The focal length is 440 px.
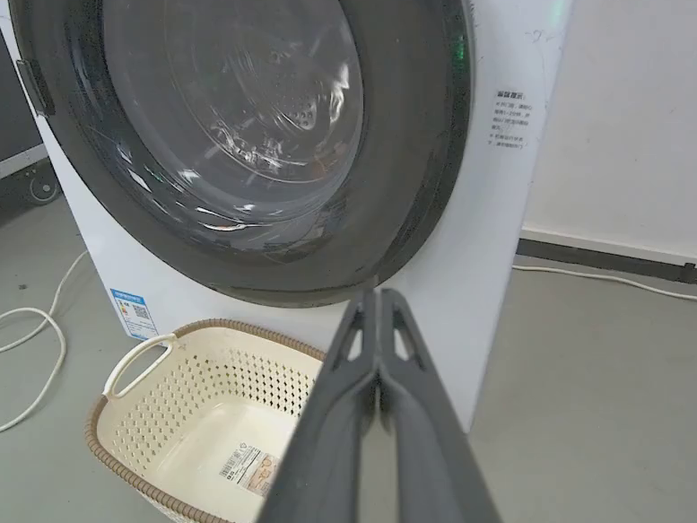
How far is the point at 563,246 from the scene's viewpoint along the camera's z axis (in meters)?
0.96

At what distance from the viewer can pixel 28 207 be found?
131.4cm

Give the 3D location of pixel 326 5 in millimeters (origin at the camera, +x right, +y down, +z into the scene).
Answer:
(-19, -225, 392)

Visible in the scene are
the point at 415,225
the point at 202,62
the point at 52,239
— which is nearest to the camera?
the point at 415,225

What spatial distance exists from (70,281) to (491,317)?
94.2cm

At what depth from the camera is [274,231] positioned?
0.51m

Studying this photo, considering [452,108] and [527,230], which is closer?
[452,108]

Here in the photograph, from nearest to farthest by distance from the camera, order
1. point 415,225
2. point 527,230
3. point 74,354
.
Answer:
point 415,225 < point 74,354 < point 527,230

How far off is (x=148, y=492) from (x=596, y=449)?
0.60 meters

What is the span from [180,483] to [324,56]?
56.7cm

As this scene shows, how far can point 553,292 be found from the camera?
91.6 centimetres

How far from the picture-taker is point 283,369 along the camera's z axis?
0.63m

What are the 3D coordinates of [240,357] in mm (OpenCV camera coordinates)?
(-161, 144, 661)

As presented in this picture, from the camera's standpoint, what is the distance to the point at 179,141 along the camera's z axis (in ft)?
1.83

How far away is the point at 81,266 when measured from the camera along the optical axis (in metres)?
1.04

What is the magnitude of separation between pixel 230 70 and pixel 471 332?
397 millimetres

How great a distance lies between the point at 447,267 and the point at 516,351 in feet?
1.33

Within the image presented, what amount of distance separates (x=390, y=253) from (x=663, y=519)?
1.695 feet

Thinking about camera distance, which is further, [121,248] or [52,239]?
[52,239]

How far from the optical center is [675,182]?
817 mm

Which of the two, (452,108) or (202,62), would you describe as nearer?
(452,108)

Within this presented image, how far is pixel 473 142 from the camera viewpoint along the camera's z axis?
1.270ft

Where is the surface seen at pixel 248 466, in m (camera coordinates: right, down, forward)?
(-0.142, 0.291, 0.615)
